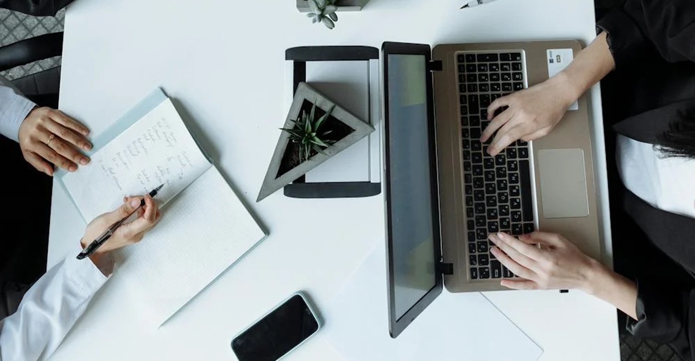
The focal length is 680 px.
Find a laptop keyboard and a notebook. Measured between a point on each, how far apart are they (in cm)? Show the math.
Laptop keyboard: pixel (485, 170), depth ~ 95.3 cm
Notebook: pixel (183, 206), depth ~ 96.1 cm
Offset across the image ~ 42.8 cm
Depth offset = 96.1 - 95.3 = 0.8 cm
Distance = sqrt(offset across the image**2 + depth offset**2) = sqrt(42.8**2 + 0.8**2) = 42.8 cm
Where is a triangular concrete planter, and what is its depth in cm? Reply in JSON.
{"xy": [318, 158], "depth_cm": 91.7}
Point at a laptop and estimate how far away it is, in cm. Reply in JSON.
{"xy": [469, 176], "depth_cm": 95.0}
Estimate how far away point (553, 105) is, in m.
0.937
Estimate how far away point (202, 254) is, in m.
0.953
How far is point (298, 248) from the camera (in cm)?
96.3
